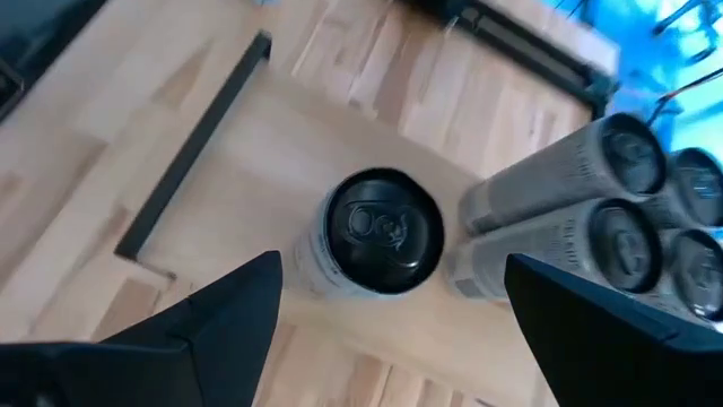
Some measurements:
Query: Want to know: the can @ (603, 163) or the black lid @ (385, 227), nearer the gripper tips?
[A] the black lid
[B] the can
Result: [A]
